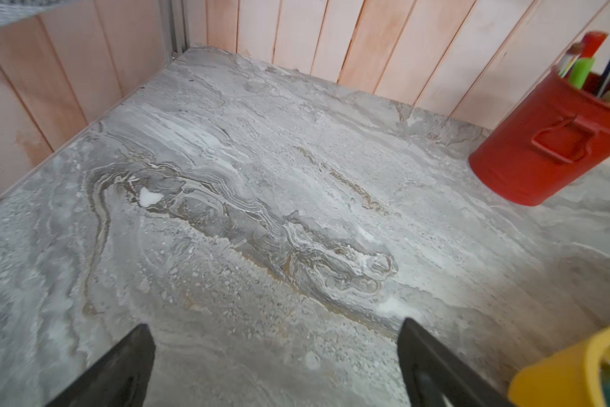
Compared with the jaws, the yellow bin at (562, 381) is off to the right.
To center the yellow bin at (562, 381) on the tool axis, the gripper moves 15 cm to the right and 5 cm down.
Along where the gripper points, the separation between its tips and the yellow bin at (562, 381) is 1 cm.
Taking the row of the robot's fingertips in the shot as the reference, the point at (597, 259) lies above it.
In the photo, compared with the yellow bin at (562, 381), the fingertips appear higher.
